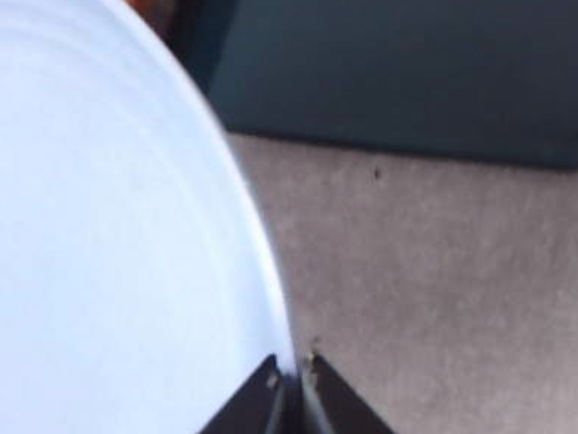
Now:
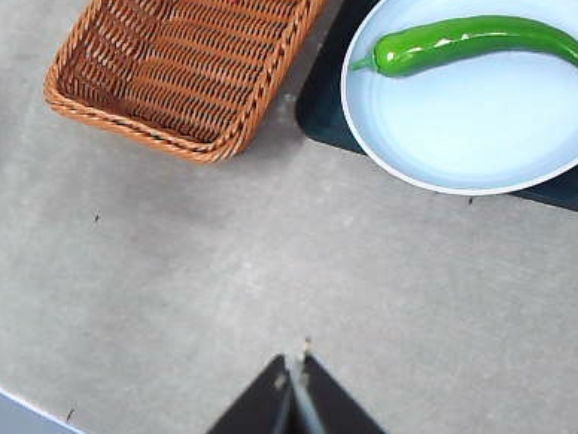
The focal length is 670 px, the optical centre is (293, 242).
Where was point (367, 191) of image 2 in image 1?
[250, 181]
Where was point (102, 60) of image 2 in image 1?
out of view
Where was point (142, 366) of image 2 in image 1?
out of view
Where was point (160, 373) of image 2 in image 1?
out of view
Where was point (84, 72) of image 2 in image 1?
out of view
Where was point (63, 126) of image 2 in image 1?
out of view
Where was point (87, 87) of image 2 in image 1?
out of view
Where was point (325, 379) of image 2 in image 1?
on the gripper
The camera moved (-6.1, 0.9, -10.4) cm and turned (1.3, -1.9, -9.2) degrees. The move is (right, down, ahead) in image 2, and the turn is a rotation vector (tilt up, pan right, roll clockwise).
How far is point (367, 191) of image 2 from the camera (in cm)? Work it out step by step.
In image 1: (250, 181)
Lens distortion: small
Without the rotation = (250, 181) rotated by (-1.3, 1.9, 9.2) degrees = (281, 192)
Parallax in x = 281 − 367 = -86 px
Pixels from centre = 281 − 293 = -12 px
Depth = (focal length × move right − pixels from centre × move ahead) ÷ parallax = (670 × (-6.1) − (-12) × (-10.4)) ÷ (-86) = (-4087 − 124.8) ÷ (-86) = -4211.8 ÷ (-86) = 49.0 cm
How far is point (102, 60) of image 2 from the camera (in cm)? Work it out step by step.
In image 1: out of view, so can't triangulate
Estimated depth ≈ 56.9 cm
